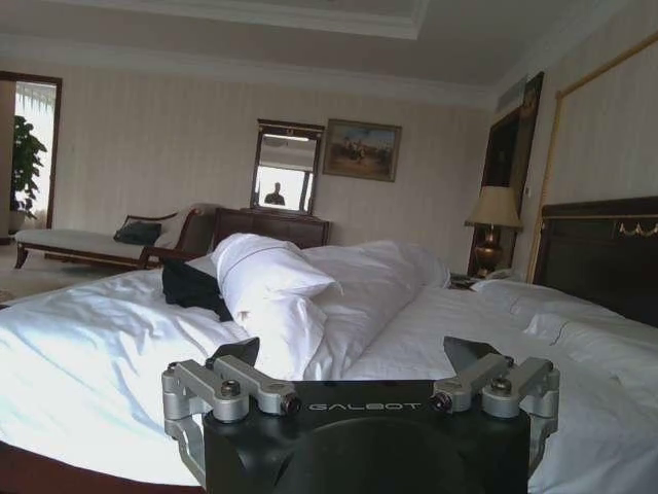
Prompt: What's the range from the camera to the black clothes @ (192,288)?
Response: Estimated at 1.26 m.

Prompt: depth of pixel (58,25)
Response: 4.01 m from the camera.

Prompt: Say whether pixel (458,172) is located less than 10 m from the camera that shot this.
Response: Yes.

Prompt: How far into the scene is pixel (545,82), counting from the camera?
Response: Somewhere near 3.04 m.

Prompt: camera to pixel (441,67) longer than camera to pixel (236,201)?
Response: No.

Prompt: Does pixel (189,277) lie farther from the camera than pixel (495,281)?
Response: No.

